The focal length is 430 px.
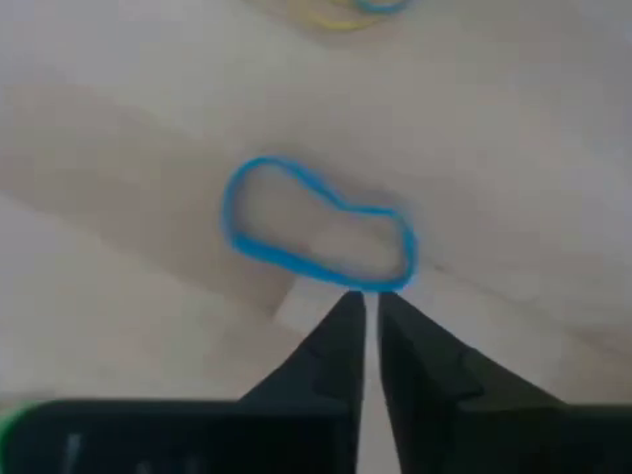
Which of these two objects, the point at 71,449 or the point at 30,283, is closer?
the point at 71,449

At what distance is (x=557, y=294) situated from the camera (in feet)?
0.53

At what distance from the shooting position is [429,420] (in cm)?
6.6

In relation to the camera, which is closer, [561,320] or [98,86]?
[98,86]

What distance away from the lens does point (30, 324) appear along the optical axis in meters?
0.16

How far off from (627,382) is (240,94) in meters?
0.19

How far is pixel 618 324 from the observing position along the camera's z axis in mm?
164

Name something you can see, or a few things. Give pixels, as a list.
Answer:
- blue rubber band [317, 236]

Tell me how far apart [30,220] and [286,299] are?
0.09m

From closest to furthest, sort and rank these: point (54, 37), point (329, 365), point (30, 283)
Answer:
point (329, 365) → point (54, 37) → point (30, 283)

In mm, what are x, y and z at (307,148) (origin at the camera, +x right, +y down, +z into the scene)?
(-3, -30, 143)

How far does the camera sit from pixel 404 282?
15.6 cm

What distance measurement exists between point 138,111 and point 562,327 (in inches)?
6.82

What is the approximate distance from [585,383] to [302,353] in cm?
15.7

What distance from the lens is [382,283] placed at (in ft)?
0.52

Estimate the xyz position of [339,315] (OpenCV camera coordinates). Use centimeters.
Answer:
(0.5, 1.6, 8.9)

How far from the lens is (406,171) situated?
0.15 metres

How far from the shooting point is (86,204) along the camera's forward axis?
0.485 feet
